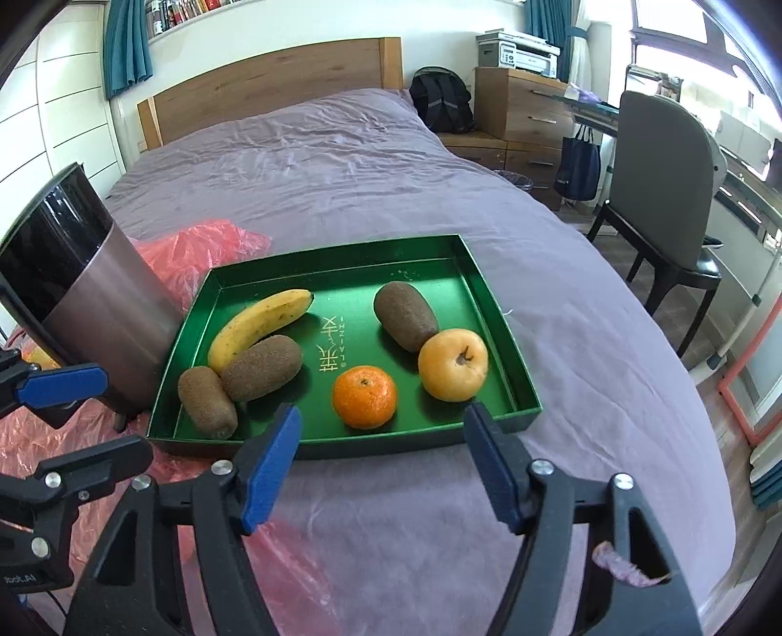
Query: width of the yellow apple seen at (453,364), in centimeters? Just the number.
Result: 5.1
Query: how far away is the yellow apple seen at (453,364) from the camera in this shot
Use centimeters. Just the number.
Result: 20.1
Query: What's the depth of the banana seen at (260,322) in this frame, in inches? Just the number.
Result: 10.4
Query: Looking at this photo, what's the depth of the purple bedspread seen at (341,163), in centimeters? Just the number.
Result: 63.5
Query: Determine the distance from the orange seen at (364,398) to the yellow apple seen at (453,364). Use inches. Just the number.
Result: 2.5
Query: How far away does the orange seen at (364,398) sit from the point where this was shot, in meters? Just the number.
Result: 0.196
